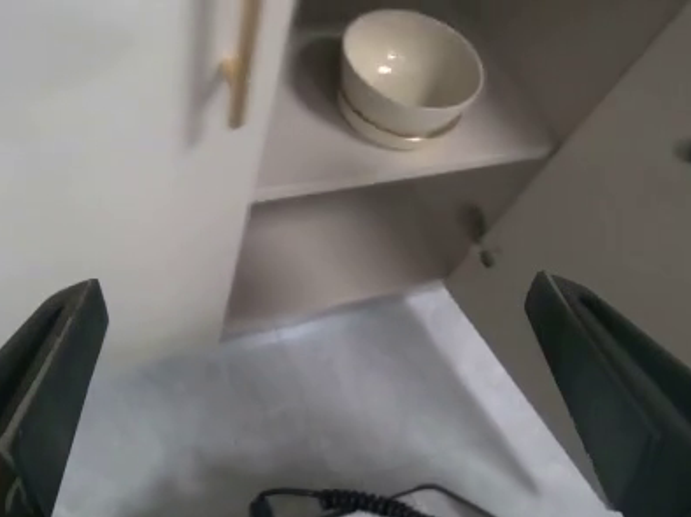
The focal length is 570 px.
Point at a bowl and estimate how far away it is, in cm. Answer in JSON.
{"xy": [413, 70], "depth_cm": 66.5}
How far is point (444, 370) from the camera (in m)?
0.981
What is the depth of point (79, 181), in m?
0.425
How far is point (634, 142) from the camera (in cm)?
59.7
